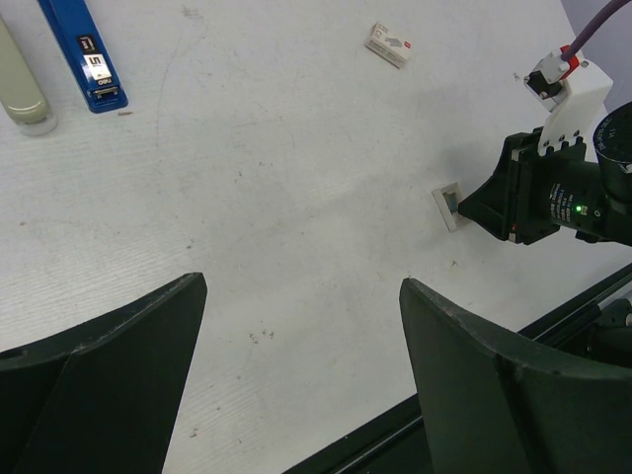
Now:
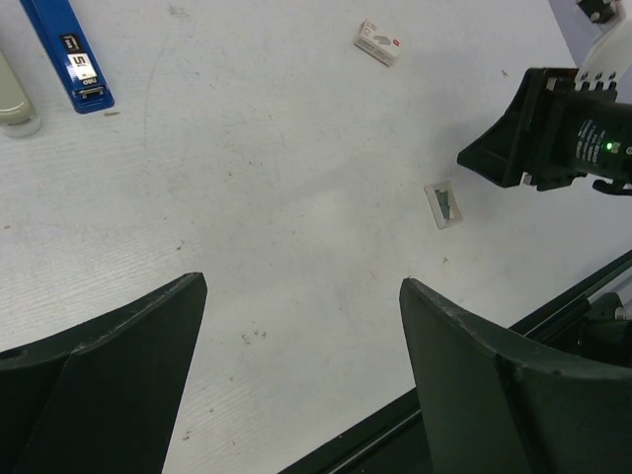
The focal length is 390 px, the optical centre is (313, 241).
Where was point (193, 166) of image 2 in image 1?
[204, 166]
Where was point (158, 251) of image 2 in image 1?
[168, 249]
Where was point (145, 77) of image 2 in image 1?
[158, 78]
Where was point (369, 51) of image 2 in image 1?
[380, 53]
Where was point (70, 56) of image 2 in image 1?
[86, 57]
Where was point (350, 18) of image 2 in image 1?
[361, 20]
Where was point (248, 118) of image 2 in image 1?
[259, 119]
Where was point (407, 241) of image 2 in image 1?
[415, 243]
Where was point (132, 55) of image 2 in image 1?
[146, 56]
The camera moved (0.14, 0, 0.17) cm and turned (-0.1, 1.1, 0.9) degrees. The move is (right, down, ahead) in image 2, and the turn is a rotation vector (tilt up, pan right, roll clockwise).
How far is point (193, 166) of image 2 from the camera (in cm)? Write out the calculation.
Match in image 1: (204, 166)
Lens distortion: small
Without the rotation = (204, 166) rotated by (0.1, -1.1, -0.9) degrees = (195, 167)
Disparity in x = 195 - 193 = 2 px, too small to triangulate
Depth by eye: about 35.6 cm
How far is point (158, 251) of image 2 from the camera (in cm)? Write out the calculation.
Match in image 1: (168, 249)
Lens distortion: small
Without the rotation = (168, 249) rotated by (0.1, -1.1, -0.9) degrees = (160, 251)
Disparity in x = 160 - 158 = 2 px, too small to triangulate
Depth by eye: about 33.0 cm
